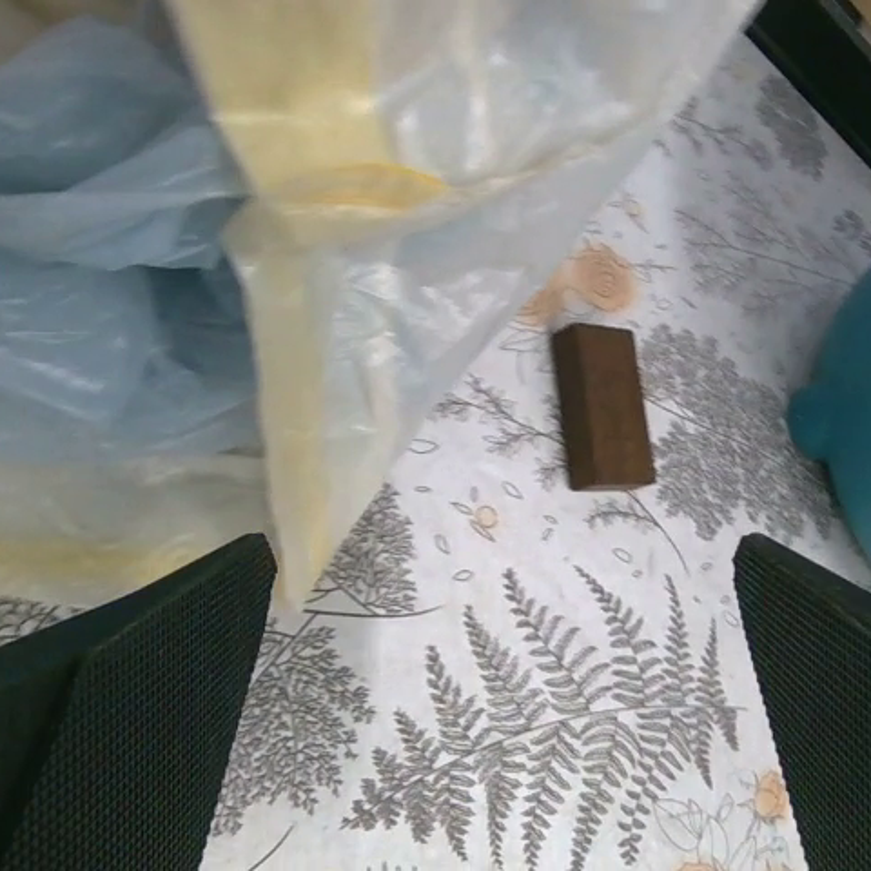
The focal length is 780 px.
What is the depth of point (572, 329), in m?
0.284
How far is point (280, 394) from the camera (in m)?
0.165
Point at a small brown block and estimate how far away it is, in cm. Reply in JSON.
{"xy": [606, 443], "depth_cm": 27.7}
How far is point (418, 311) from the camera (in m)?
0.184
